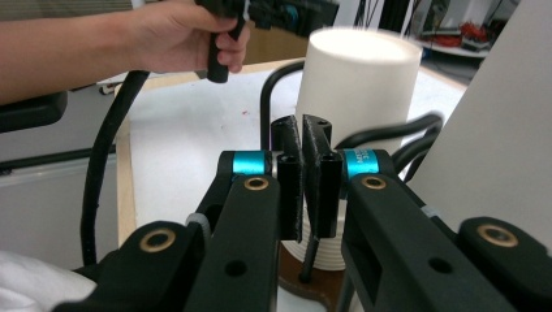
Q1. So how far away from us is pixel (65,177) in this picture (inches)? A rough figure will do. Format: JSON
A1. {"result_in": 45}

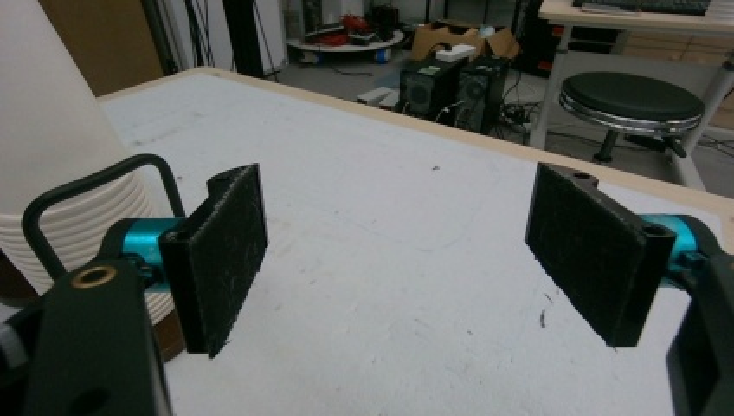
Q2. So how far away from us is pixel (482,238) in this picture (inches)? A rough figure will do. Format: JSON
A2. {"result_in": 13}

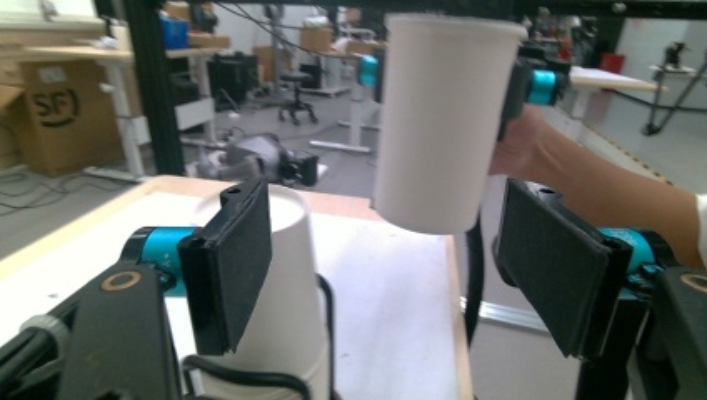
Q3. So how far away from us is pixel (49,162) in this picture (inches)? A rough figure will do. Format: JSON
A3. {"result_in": 84}

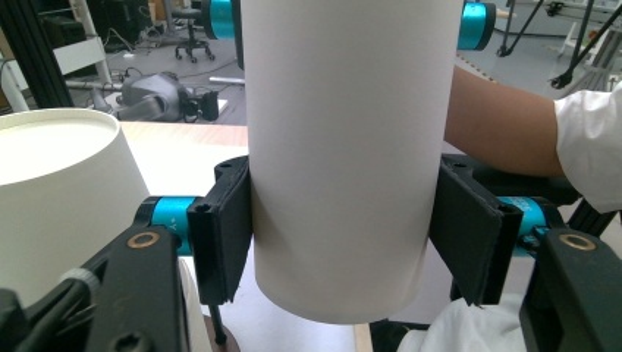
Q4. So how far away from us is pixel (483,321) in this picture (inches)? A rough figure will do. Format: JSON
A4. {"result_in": 12}

